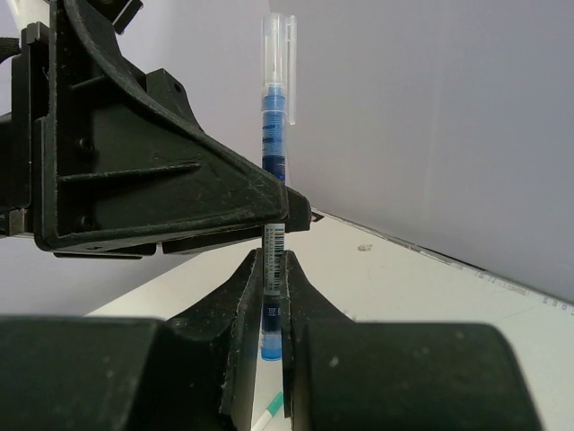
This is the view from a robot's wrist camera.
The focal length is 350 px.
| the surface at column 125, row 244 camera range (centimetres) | 13.1 |
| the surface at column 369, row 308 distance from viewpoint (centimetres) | 58.3 |
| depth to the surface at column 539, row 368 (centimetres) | 45.6 |
